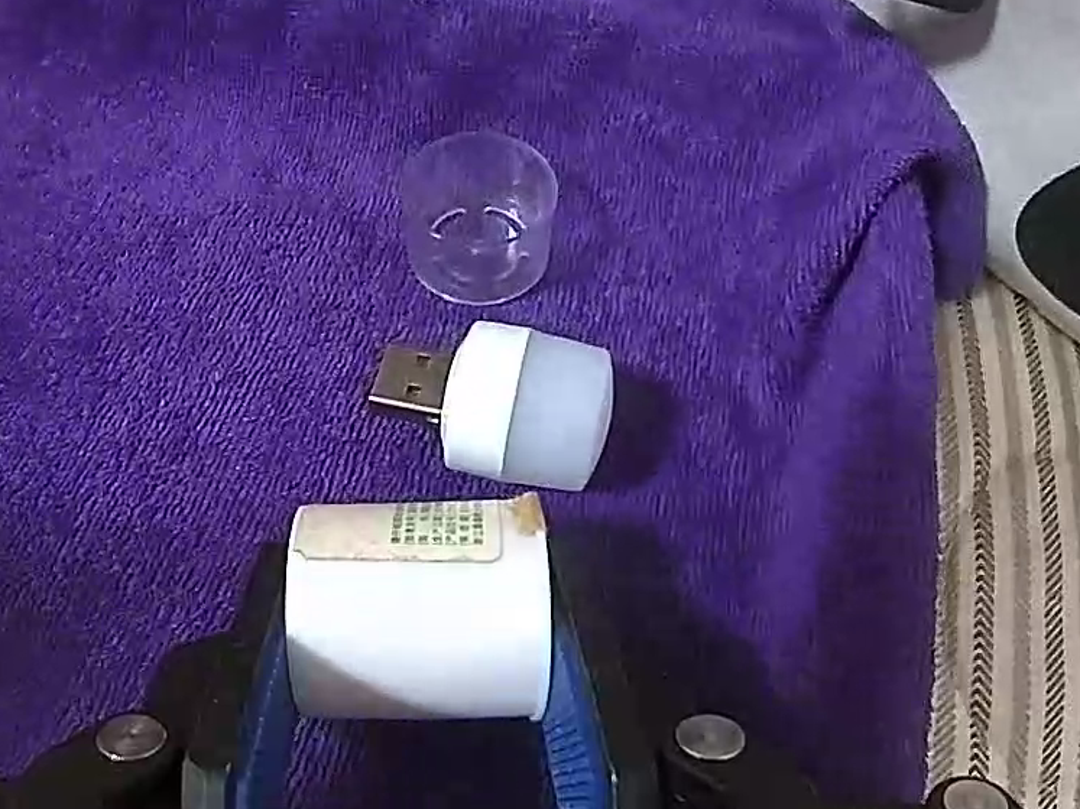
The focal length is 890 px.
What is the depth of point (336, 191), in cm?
17.1
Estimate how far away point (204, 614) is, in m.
0.125
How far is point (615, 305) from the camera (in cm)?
15.4
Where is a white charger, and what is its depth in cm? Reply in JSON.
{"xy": [518, 399], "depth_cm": 12.1}
